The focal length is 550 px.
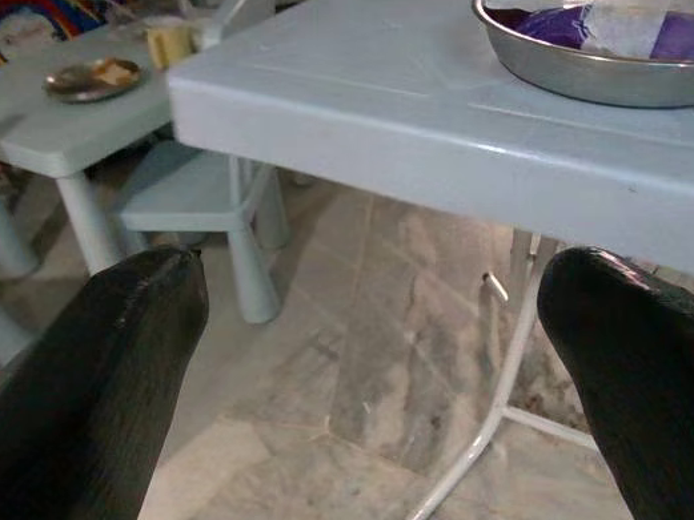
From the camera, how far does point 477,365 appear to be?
40.53 inches

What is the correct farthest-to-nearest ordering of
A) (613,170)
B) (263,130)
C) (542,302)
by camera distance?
(263,130)
(613,170)
(542,302)

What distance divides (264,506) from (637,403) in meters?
0.892

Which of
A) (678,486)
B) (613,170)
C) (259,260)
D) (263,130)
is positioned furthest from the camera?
(259,260)

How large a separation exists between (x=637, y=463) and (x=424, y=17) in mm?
393

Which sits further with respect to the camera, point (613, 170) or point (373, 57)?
point (373, 57)

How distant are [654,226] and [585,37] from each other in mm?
115

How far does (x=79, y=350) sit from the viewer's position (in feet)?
0.207

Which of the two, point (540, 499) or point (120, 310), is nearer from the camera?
point (120, 310)

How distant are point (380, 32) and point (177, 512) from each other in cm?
80.0

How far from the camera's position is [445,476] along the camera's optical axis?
0.825m

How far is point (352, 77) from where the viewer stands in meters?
0.315

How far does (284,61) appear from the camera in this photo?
0.342 m

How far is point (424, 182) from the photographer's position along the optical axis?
0.882ft

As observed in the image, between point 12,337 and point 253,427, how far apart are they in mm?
486

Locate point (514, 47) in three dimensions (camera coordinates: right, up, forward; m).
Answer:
(0.084, 0.107, 0.266)

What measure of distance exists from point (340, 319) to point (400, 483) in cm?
35.8

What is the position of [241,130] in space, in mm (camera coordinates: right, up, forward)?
(-60, 74, 307)

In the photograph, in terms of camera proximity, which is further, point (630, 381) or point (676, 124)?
point (676, 124)

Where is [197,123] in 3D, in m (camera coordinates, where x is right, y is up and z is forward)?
(-0.089, 0.082, 0.319)

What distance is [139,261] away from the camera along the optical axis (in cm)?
8.4

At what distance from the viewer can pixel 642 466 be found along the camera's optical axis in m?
0.074

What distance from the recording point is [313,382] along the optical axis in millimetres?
1023
